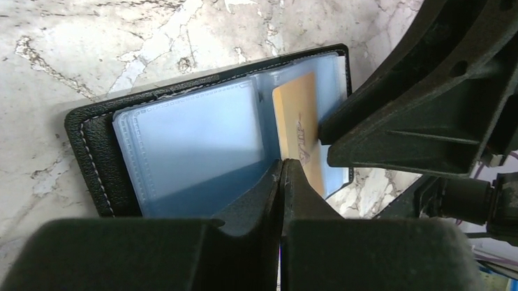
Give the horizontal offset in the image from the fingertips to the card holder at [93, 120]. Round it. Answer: Left by 6 centimeters.
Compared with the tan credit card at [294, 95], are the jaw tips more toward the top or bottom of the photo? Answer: Bottom.
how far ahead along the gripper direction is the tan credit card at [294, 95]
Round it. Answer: 4 centimeters.
